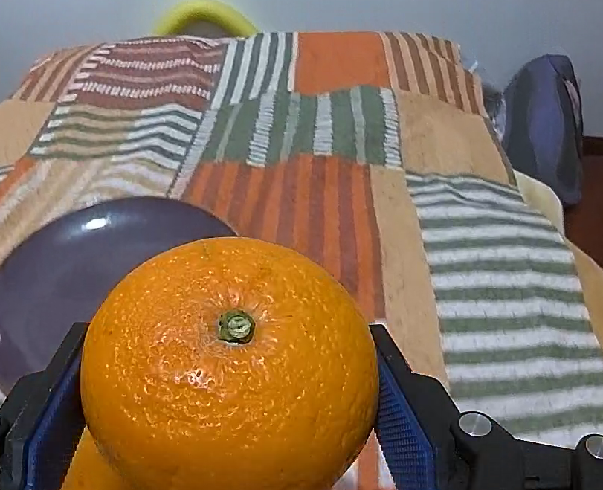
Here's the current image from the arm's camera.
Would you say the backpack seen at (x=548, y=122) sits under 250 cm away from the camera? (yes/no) yes
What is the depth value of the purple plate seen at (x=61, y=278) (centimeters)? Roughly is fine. 30
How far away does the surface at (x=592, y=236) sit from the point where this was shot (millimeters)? 1196
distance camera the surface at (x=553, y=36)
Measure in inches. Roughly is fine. 48
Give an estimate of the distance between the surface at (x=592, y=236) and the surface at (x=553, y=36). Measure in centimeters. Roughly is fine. 64
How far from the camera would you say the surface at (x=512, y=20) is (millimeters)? 1211
